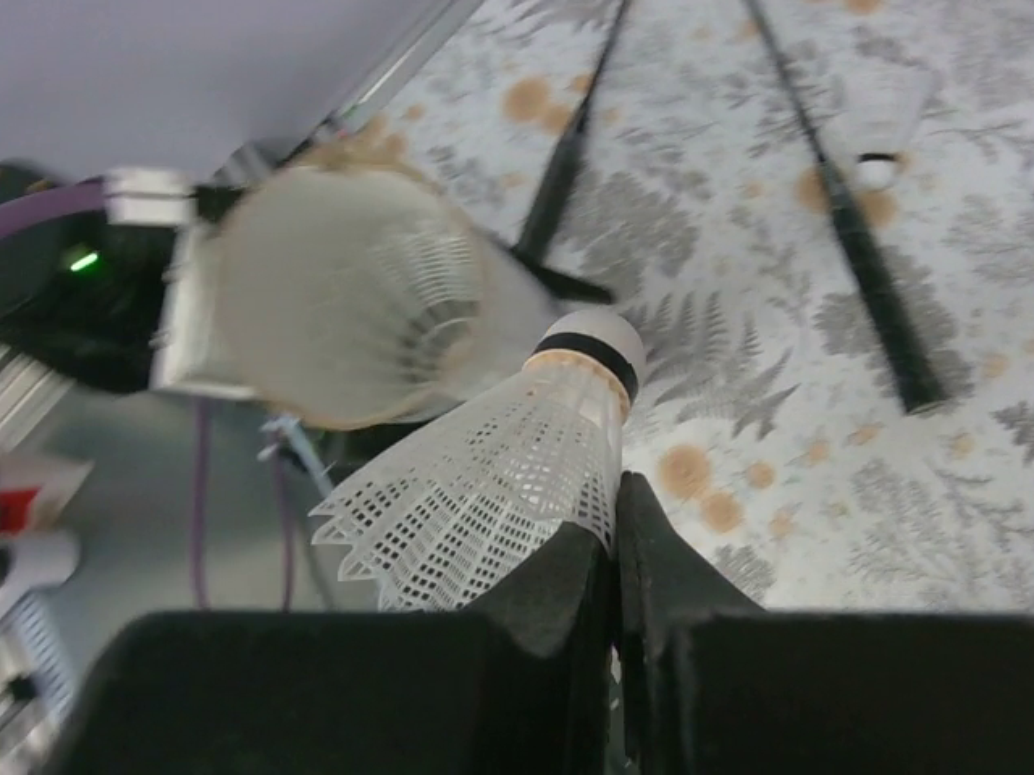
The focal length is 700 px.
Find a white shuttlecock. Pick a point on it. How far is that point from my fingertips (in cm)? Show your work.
Where the fingertips would meet: pixel (618, 481), depth ≈ 14.9 cm
White shuttlecock: pixel (889, 92), depth ≈ 52.6 cm
Forward = object depth − fingertip depth = 52.6 − 14.9 = 37.7 cm
Right of the fingertips ≈ 20.3 cm
Down from the fingertips ≈ -24.8 cm
Straight-line distance = √(forward² + right² + down²) = √(37.7² + 20.3² + (-24.8)²) = 49.5 cm
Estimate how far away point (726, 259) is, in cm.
54.3
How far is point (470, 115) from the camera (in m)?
0.645
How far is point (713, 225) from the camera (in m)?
0.552
